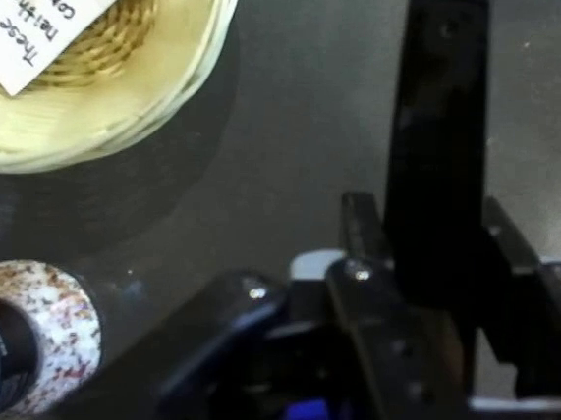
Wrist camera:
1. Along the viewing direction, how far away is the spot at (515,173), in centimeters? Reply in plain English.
The camera sees the spot at (515,173) at a depth of 27.5 cm.
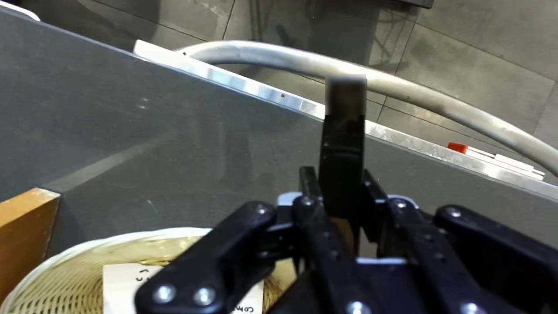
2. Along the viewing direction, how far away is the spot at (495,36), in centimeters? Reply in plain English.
The camera sees the spot at (495,36) at a depth of 120.3 cm.
